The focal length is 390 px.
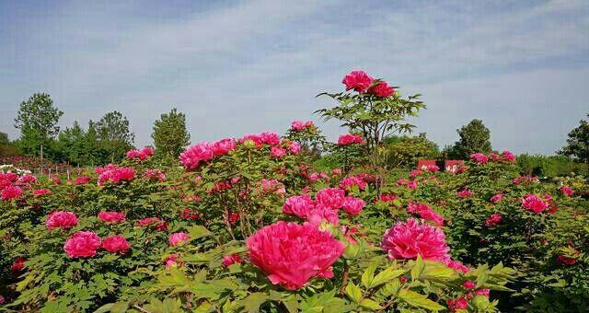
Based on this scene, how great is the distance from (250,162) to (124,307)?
6.55ft

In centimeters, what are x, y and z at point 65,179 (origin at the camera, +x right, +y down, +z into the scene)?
(-373, 38, 638)

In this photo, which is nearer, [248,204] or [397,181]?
[248,204]

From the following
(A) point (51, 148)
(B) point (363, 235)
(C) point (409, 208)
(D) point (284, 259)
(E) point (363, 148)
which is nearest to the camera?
(D) point (284, 259)

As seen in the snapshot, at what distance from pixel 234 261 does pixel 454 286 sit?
0.73 m

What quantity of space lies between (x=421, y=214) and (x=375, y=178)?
145 cm

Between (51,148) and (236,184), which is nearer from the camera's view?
(236,184)

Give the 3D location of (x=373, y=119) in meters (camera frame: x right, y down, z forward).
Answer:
(0.79, -0.37, 3.92)

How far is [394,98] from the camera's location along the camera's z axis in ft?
13.2

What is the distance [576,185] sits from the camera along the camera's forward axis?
6879 millimetres

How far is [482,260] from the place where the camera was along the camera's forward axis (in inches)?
173

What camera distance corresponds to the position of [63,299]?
2.69 meters

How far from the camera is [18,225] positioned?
482 centimetres

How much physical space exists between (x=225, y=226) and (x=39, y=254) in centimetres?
142

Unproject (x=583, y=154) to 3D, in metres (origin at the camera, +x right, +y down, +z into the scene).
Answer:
(23.81, -0.19, 32.28)

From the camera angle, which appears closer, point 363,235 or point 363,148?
point 363,235

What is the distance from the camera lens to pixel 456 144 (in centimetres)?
4659

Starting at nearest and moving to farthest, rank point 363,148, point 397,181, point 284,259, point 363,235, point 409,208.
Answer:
1. point 284,259
2. point 363,235
3. point 409,208
4. point 363,148
5. point 397,181

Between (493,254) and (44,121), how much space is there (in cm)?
3557

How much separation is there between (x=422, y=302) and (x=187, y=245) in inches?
74.7

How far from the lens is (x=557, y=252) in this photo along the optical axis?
3438 millimetres

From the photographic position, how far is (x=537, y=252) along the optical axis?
3.84 meters

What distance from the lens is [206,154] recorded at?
2.41m
